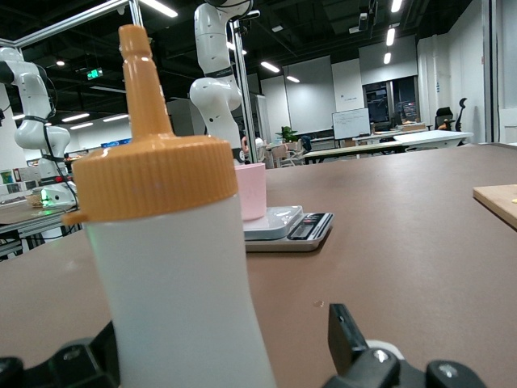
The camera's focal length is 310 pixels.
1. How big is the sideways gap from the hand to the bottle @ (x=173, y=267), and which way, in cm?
left: 1.7 cm
